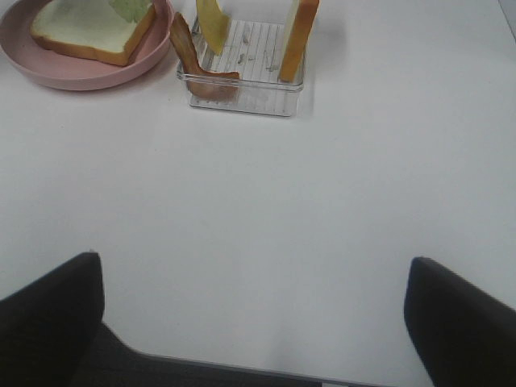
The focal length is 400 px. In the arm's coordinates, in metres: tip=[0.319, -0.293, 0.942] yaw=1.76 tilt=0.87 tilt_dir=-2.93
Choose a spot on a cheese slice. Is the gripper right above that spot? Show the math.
Cheese slice: at (214, 23)
Spot straight below the gripper: (258, 357)
Gap right in the image: about -0.051 m
Gap up in the image: about 0.380 m
Image right, in the arm's axes = (cos(yaw), sin(yaw)) = (cos(1.76), sin(1.76)) = (-0.188, 0.982)
Image up, in the arm's axes = (-sin(yaw), cos(yaw)) = (-0.982, -0.188)
Move = gap right * image right + gap up * image up = -0.051 * (-0.188, 0.982) + 0.380 * (-0.982, -0.188) = (-0.364, -0.122) m
New position = tip + move = (0.319, -0.293) + (-0.364, -0.122) = (-0.045, -0.415) m
Length of the move = sqrt((-0.364)^2 + (-0.122)^2) = 0.384 m
Lined up (within 0.02 m)? 0.384 >= 0.02, so no
